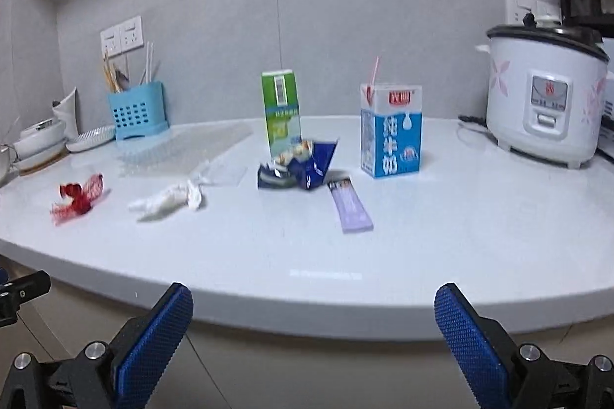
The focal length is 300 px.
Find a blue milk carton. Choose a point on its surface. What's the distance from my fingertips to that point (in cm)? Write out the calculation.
Where the fingertips would meet: pixel (319, 287), depth ≈ 12.9 cm
Blue milk carton: pixel (391, 132), depth ≈ 33.5 cm
Forward = object depth − fingertip depth = 33.5 − 12.9 = 20.6 cm
Right of the fingertips ≈ 8.4 cm
Down from the fingertips ≈ -11.9 cm
Distance = √(forward² + right² + down²) = √(20.6² + 8.4² + (-11.9)²) = 25.2 cm
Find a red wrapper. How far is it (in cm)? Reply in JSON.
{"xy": [80, 198], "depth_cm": 32.3}
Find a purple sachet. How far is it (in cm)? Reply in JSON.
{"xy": [351, 208], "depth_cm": 28.9}
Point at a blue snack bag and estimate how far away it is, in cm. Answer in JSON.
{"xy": [302, 169], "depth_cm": 32.1}
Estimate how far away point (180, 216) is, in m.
0.300
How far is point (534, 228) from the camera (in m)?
0.240
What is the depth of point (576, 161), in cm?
35.6
